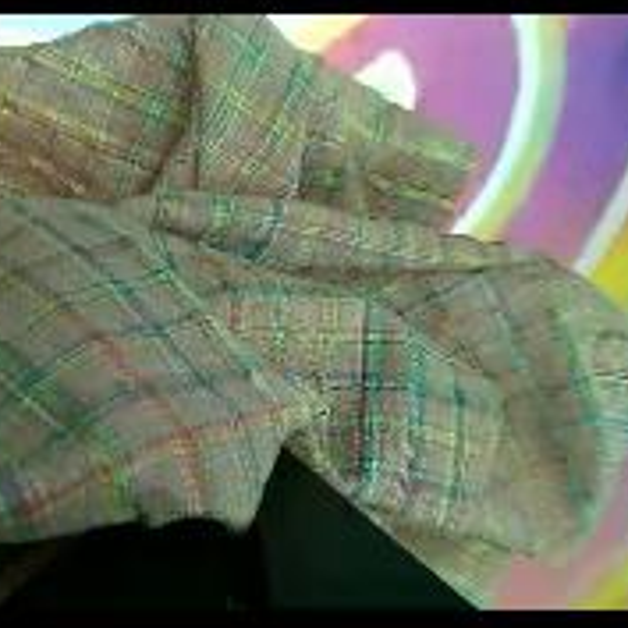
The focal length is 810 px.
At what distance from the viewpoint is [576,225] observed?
22.4 cm

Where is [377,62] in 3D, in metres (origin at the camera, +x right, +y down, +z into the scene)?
(0.015, -0.059, 0.197)

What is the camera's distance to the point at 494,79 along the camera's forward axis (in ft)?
0.679

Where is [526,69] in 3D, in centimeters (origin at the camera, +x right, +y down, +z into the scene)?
(5.1, -5.9, 20.8)

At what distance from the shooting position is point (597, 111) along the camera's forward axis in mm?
216

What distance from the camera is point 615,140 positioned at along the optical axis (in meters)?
0.220

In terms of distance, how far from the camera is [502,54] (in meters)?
0.206

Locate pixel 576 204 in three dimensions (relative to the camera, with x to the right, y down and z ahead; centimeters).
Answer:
(6.8, -2.8, 22.2)

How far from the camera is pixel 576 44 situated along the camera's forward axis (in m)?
0.209

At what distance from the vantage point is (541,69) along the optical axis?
0.209 meters

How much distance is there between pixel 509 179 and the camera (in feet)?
0.707

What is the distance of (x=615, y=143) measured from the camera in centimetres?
22.0
